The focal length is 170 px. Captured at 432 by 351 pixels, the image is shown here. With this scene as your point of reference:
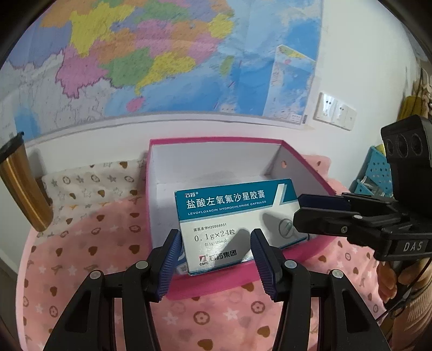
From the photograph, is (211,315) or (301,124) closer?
(211,315)

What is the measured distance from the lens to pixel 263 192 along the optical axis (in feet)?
0.466

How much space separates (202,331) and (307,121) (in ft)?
1.640

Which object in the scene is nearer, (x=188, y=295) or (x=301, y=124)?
(x=188, y=295)

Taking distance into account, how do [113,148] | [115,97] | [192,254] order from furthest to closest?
1. [113,148]
2. [115,97]
3. [192,254]

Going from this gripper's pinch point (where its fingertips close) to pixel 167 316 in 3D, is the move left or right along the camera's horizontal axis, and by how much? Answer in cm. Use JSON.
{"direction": "left", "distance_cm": 6.2}

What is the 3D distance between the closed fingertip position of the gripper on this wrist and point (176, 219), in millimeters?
160

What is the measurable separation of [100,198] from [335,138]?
27.75 inches

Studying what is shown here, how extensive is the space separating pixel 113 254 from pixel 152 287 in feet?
0.661

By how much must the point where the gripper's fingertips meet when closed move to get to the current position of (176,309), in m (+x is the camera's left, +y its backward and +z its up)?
(0.051, -0.037, -0.119)

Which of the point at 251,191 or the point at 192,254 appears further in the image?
the point at 251,191

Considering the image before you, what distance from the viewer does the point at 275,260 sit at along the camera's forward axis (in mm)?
76

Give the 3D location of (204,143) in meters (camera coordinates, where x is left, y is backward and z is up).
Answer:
(0.022, -0.299, 0.084)

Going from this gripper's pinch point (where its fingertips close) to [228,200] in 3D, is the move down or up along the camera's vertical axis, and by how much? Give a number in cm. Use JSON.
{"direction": "up", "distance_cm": 2.5}

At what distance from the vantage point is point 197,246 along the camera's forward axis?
114mm

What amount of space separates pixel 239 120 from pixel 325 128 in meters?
0.301

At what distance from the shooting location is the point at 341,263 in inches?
9.16

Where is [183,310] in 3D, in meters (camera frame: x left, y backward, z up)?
(0.042, -0.167, -0.155)

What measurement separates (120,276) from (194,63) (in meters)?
0.314

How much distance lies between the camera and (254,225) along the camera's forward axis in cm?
13.0

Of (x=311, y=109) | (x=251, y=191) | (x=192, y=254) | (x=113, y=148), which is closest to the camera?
(x=192, y=254)

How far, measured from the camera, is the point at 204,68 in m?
0.241

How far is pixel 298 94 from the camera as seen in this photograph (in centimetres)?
31.8

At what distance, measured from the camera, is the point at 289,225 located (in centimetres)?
13.6

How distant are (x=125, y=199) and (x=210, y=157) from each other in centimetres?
19.2

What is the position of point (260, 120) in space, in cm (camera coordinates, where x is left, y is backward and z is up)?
(-9.8, -34.4, 15.6)

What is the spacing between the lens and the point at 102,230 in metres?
0.233
